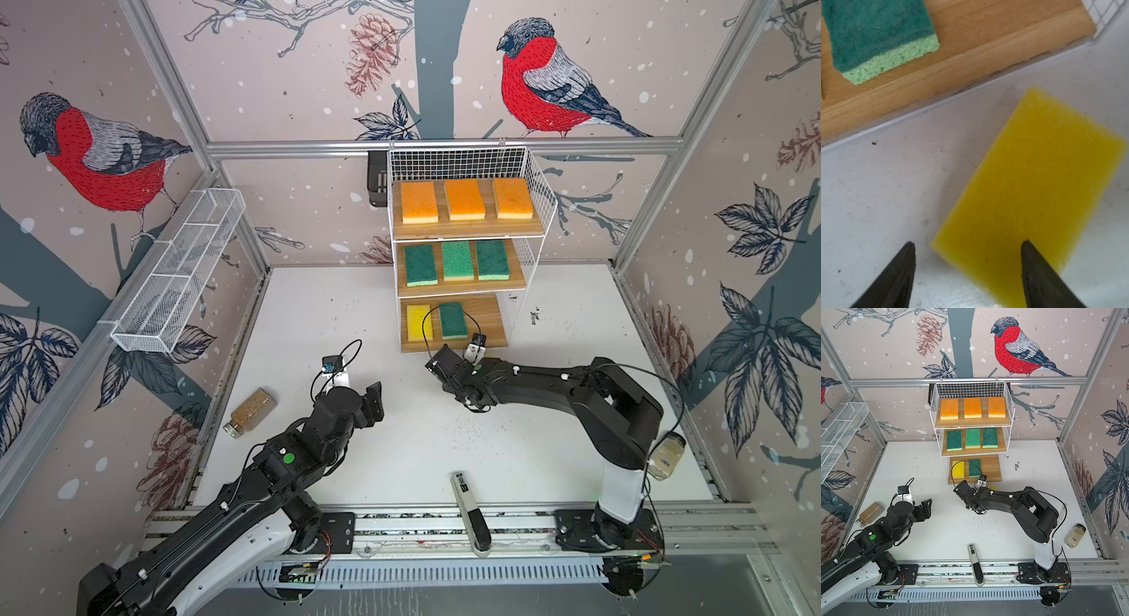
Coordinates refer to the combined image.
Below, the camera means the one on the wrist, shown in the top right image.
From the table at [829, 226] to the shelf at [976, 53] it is 0.16 m.
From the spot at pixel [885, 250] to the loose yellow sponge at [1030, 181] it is 0.11 m.
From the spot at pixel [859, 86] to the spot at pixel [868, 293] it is 0.13 m.
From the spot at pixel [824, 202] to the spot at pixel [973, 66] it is 0.15 m.
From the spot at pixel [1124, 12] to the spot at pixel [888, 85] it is 0.19 m.
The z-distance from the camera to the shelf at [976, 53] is 0.13 m.
